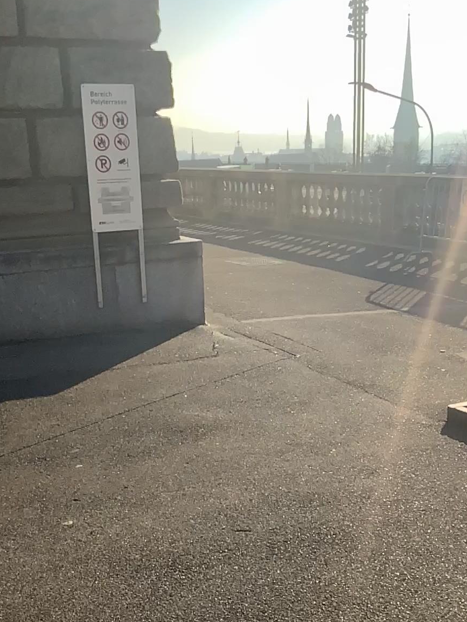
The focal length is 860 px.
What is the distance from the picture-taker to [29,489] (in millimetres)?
3853

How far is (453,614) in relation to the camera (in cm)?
276

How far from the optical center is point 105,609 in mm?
2827

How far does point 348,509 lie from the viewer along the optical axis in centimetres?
367

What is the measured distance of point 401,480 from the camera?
402 cm

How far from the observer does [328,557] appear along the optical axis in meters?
3.19

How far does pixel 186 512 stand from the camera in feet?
11.9

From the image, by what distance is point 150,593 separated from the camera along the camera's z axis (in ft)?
9.64
